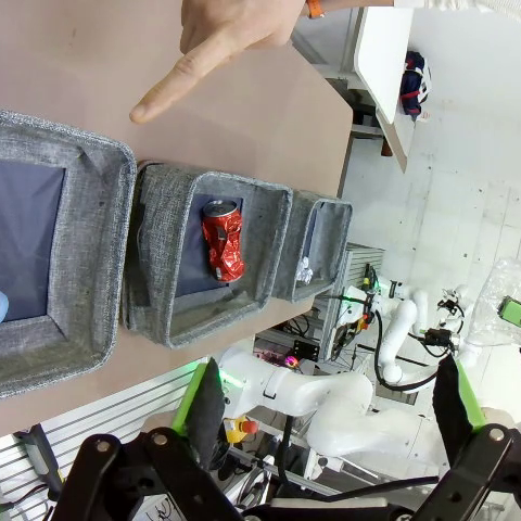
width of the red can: 1.9 inches.
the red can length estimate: 5.0 inches.
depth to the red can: 21.8 inches.
